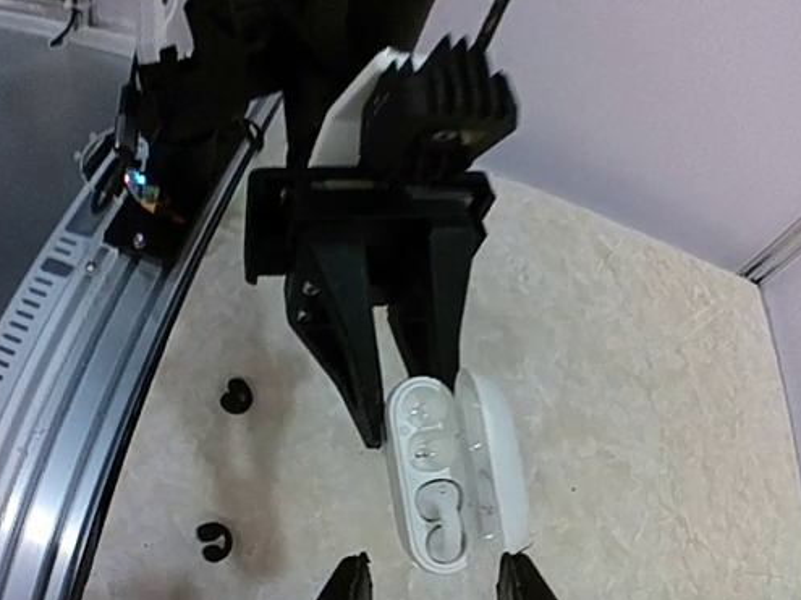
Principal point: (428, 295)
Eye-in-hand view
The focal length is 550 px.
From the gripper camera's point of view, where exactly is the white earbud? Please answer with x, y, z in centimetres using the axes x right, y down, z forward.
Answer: (0.3, 6.4, 16.6)
